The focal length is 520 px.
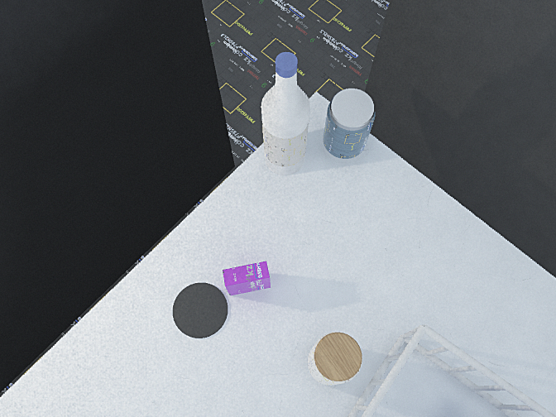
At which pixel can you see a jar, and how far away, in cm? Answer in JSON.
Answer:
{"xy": [335, 358], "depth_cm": 71.8}

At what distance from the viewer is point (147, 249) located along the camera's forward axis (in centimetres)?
183.5

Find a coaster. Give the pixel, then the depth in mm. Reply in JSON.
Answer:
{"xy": [199, 310], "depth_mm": 886}

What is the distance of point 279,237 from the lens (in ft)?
3.059

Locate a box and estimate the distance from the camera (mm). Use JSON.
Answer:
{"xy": [246, 278], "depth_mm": 822}

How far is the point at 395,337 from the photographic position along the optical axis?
873 mm

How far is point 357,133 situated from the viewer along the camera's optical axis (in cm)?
88.5

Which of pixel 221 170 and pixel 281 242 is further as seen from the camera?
pixel 221 170

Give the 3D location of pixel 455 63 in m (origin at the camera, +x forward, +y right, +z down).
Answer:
(1.039, 0.353, -0.289)

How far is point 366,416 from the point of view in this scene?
2.299 ft

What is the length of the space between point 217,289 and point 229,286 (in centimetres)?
7.8

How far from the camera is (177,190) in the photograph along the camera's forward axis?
1696 mm

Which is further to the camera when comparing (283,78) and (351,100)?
(351,100)

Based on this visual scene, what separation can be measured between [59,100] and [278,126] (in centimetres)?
47.0

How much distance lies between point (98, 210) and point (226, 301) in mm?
652

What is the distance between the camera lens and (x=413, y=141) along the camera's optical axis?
1362 millimetres

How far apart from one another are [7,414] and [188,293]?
340 millimetres

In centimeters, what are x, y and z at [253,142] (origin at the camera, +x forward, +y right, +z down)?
(198.3, -9.3, -25.0)

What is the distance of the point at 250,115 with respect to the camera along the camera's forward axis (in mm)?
2022
